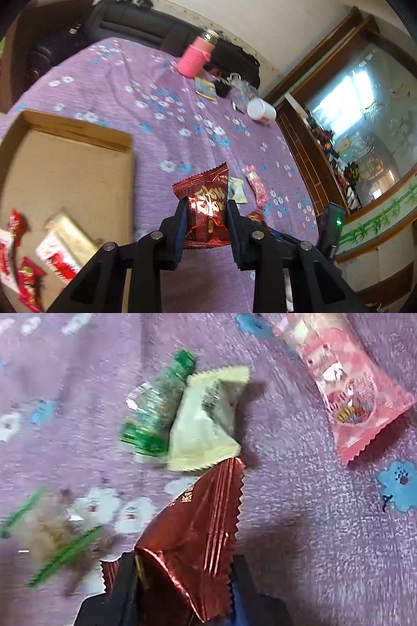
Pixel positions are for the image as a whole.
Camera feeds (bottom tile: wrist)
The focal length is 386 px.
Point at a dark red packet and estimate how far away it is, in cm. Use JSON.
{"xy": [191, 533], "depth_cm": 11.3}
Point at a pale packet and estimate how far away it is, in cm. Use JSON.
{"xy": [207, 420], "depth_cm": 16.9}
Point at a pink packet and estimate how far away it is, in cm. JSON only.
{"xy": [342, 382], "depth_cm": 14.8}
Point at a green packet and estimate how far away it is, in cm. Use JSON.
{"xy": [160, 407], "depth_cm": 18.4}
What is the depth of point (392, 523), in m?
0.128
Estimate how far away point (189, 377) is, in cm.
19.8
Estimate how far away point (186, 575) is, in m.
0.106
